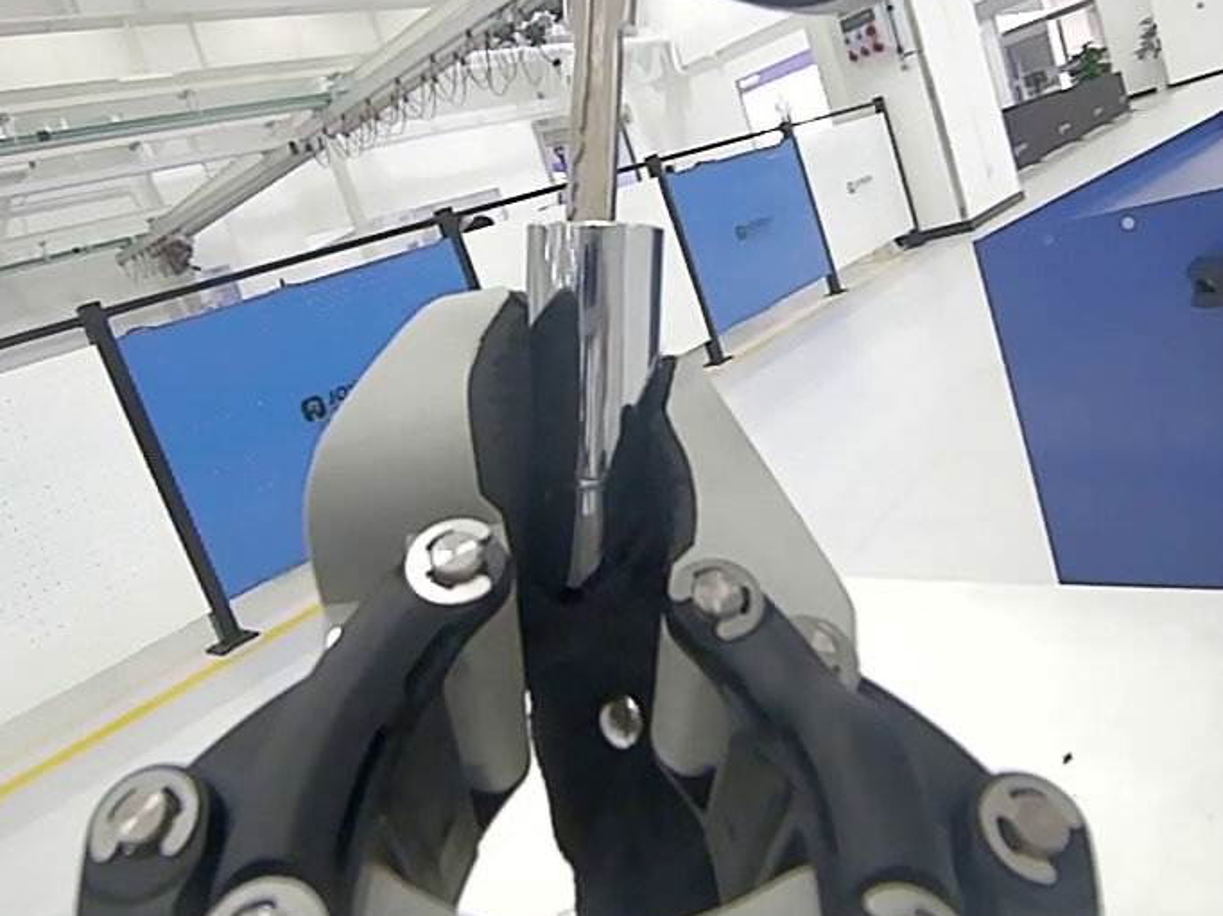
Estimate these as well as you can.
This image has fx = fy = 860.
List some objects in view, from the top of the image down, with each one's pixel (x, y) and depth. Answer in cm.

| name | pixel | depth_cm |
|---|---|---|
| white barrier panel | [852, 171] | 606.8 |
| blue barrier panel | [754, 233] | 524.0 |
| blue barrier panel | [239, 398] | 324.7 |

